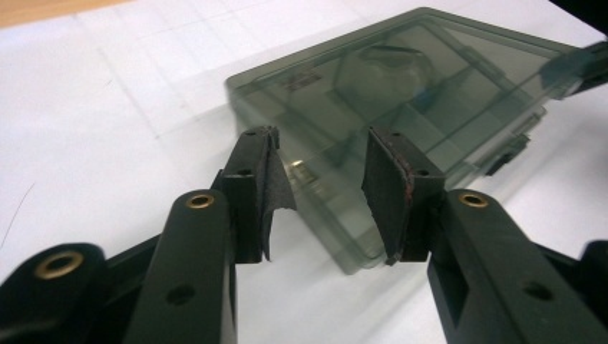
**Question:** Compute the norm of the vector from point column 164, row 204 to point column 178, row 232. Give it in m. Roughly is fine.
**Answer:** 0.21 m

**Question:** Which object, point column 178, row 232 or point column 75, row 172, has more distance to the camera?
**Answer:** Point column 75, row 172

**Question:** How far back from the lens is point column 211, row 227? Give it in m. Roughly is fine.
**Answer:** 0.07 m

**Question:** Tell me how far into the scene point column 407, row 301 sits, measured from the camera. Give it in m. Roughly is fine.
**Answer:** 0.25 m

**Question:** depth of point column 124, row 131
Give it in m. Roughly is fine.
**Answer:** 0.28 m

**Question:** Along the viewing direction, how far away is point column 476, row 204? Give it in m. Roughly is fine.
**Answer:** 0.08 m

